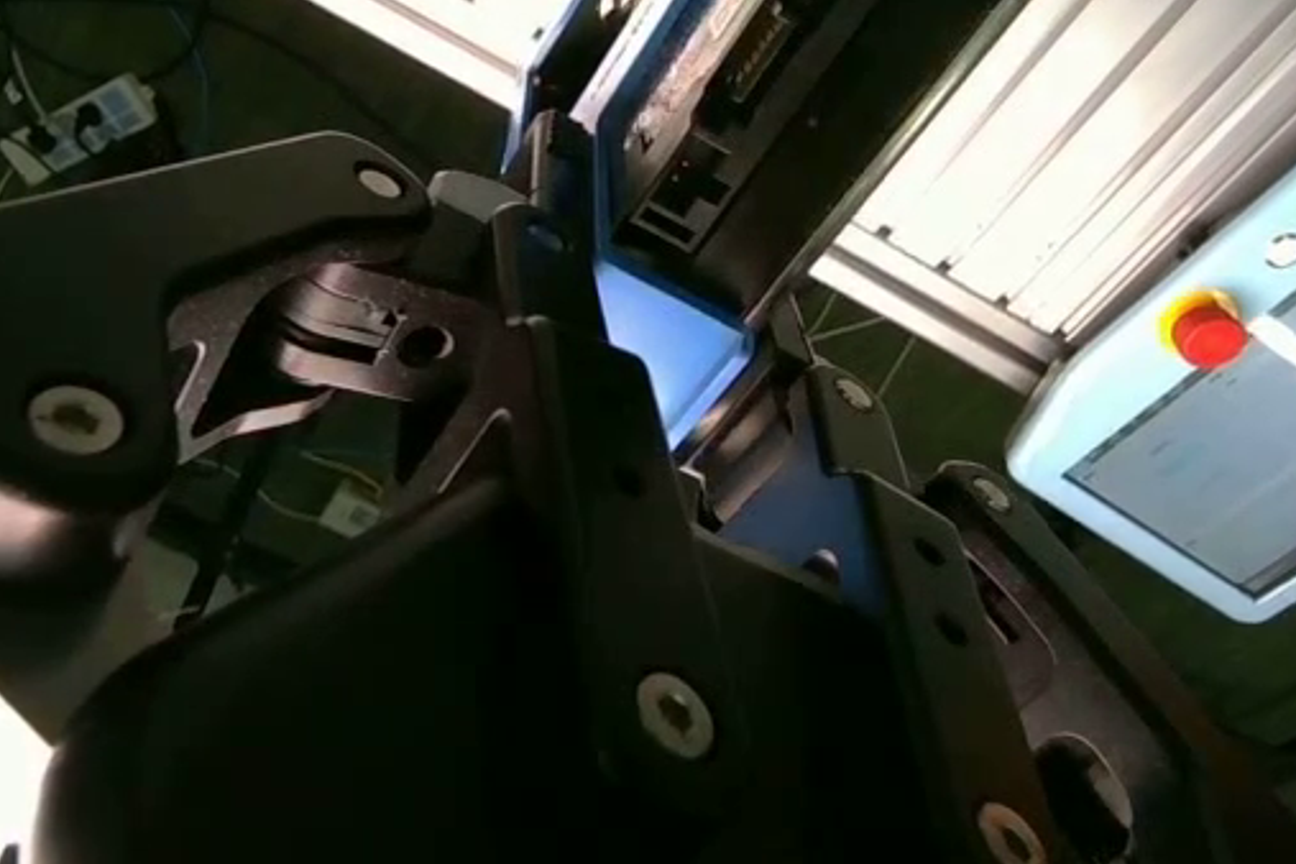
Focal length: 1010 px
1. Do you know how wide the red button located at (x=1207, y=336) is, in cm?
3.3
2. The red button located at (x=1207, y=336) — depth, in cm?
47.4
